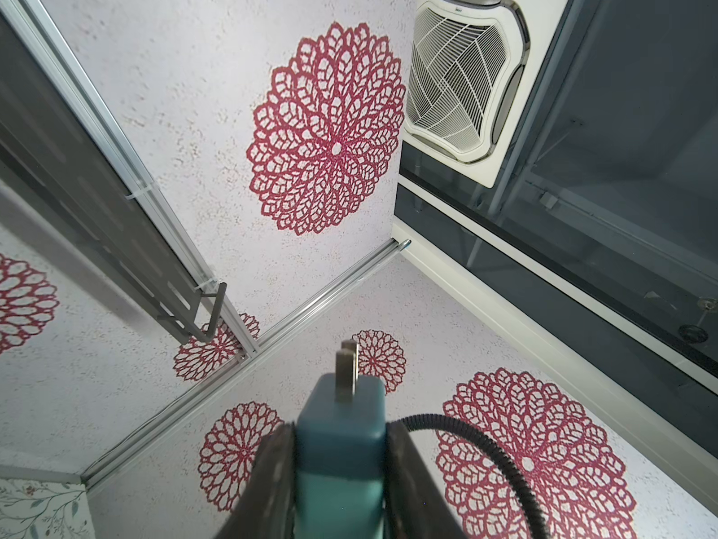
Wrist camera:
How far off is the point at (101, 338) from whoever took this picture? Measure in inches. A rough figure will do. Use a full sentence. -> The point at (101, 338) sits 19 in from the camera.
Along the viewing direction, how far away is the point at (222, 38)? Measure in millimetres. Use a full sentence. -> In this image, the depth of the point at (222, 38) is roughly 356 mm.
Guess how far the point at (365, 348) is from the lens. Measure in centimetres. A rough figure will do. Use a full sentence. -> In this image, the depth of the point at (365, 348) is roughly 82 cm.
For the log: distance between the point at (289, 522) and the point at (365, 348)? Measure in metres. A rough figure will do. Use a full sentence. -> The Euclidean distance from the point at (289, 522) to the point at (365, 348) measures 0.76 m.
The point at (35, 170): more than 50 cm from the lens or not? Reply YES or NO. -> NO.
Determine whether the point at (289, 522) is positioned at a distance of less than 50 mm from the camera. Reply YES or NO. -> NO.
